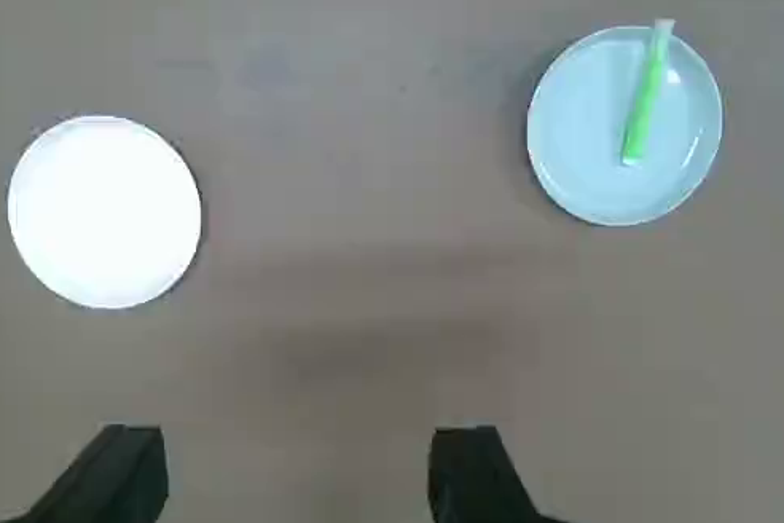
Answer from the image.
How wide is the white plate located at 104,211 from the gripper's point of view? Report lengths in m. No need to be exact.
0.19
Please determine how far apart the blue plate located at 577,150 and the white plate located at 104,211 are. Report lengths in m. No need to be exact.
0.46
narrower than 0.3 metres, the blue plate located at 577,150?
yes
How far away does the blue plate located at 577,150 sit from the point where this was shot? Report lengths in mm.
589
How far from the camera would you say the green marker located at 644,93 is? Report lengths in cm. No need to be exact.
57
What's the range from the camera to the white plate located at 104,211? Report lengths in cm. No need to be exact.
59
